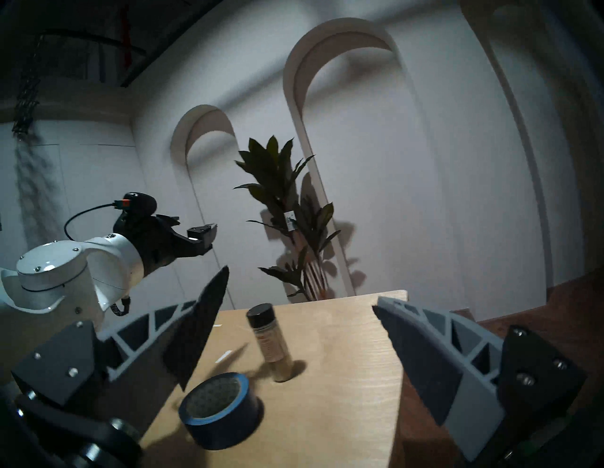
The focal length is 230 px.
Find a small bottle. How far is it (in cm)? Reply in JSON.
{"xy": [261, 315], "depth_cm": 32.5}
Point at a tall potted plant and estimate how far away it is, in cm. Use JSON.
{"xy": [269, 165], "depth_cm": 139.1}
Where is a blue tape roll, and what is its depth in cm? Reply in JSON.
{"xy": [229, 418], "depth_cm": 23.7}
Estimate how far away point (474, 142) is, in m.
1.168
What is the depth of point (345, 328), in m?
0.435
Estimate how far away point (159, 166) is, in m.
2.147
